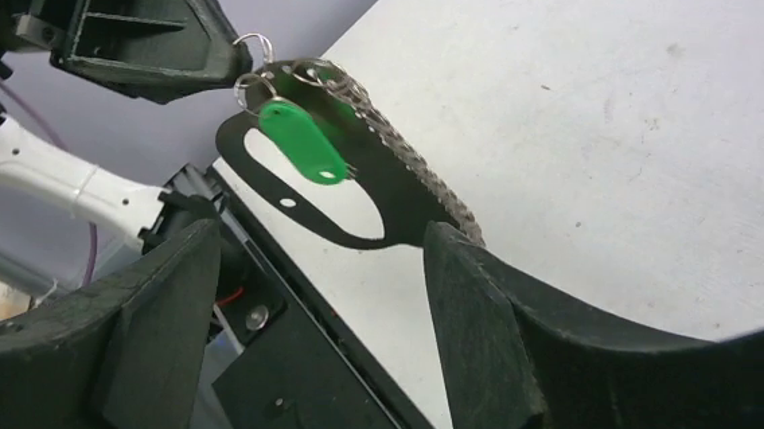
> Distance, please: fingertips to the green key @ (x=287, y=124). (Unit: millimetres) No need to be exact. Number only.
64
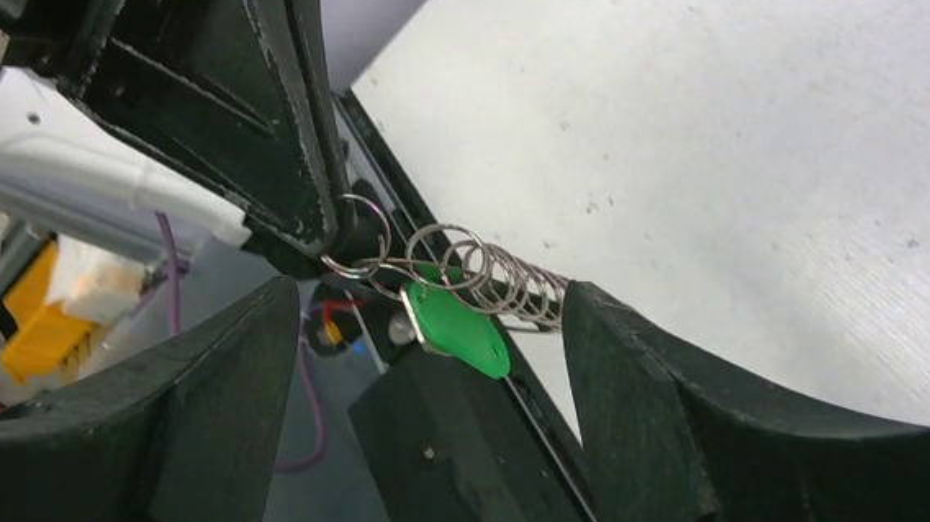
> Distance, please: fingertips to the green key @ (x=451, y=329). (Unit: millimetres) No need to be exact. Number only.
41
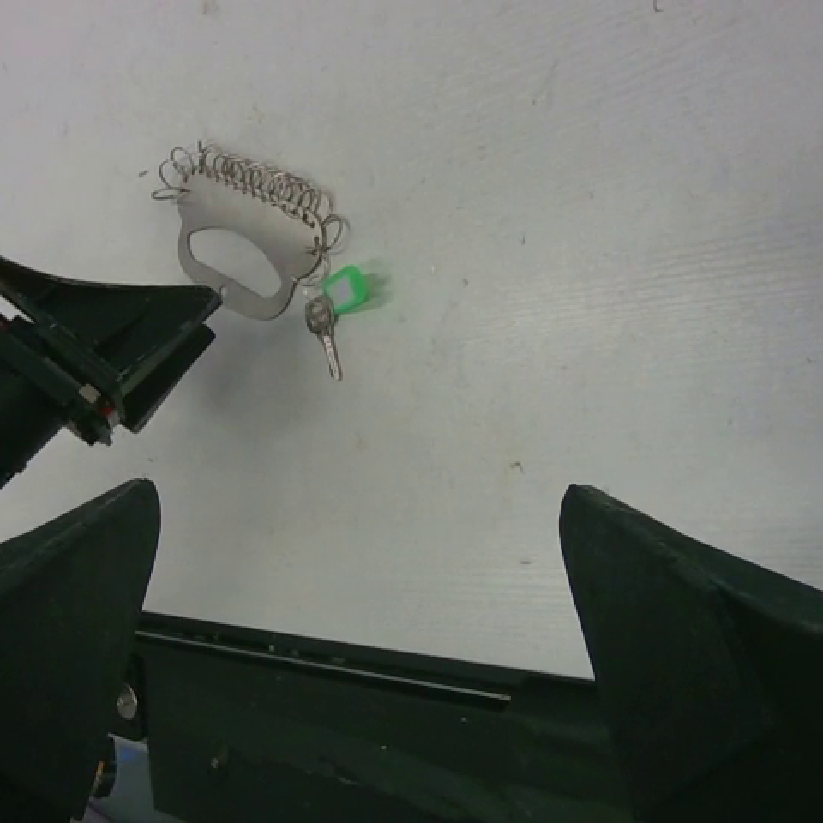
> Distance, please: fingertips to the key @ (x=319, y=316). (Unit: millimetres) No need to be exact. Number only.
285
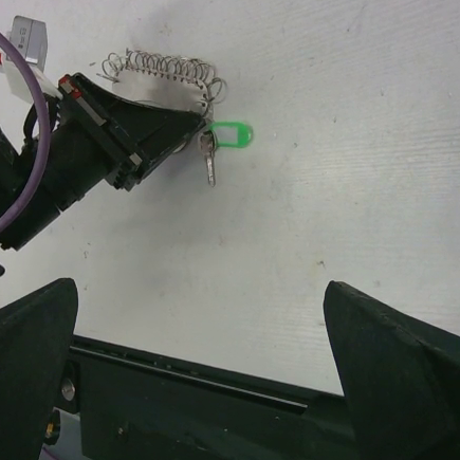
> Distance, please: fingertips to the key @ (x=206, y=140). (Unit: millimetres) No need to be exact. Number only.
277
